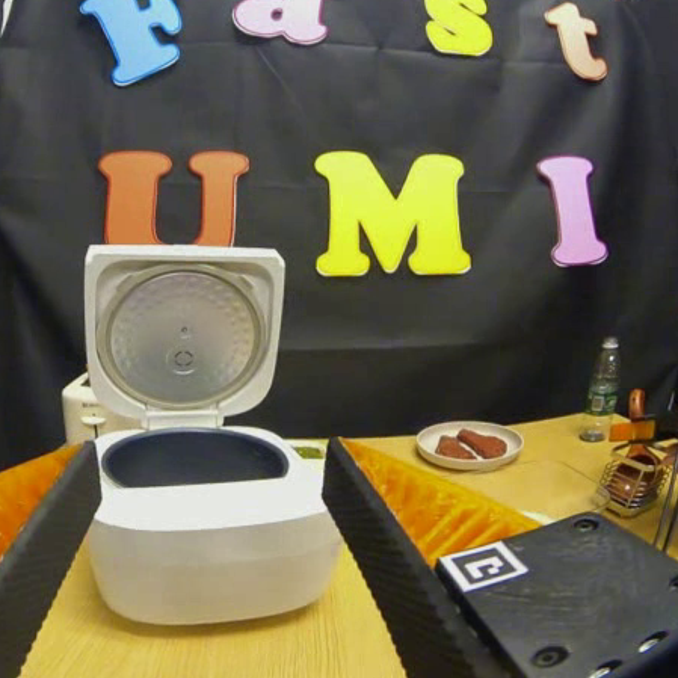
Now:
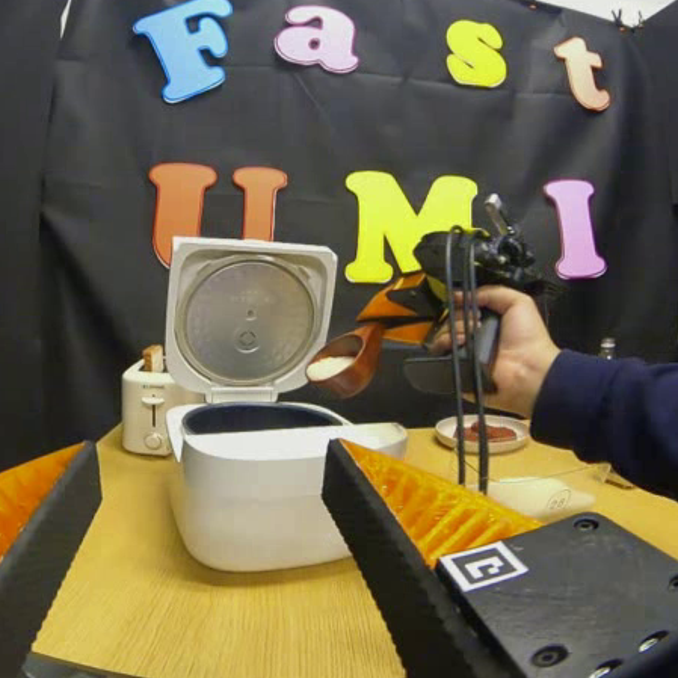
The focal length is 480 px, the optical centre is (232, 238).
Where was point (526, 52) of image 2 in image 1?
[513, 18]
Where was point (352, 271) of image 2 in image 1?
[324, 264]
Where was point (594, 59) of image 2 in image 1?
[588, 26]
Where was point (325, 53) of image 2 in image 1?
[289, 24]
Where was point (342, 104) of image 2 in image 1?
[309, 80]
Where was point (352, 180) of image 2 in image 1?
[322, 162]
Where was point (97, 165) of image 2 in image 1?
[43, 157]
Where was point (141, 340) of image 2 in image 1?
hidden
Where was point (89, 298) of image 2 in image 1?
[40, 300]
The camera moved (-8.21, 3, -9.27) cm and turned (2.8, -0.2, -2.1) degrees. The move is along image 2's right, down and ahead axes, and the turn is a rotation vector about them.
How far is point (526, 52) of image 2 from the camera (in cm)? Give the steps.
Same point in image 1: (513, 18)
Lens distortion: too large to triangulate
Depth by eye ~ 111.3 cm
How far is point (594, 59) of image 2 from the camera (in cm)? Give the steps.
Same point in image 1: (588, 26)
Lens distortion: too large to triangulate
Depth by eye ~ 108.5 cm
